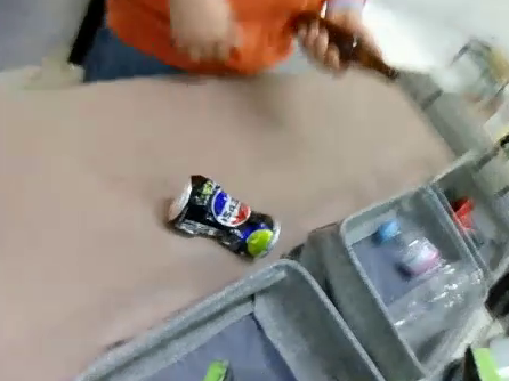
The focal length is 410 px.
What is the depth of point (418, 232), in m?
0.705
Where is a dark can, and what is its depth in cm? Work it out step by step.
Location: (223, 217)
Edges: (178, 196), (268, 252)
Size in the image = sqrt((268 - 178)^2 + (252 - 196)^2) = 106 px
Physical size ≈ 12.5 cm
Depth = focal length * physical size / size in the image = 410 * 12.5 / 106 = 48.3 cm
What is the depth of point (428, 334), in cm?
53.1
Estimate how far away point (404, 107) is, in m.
1.047
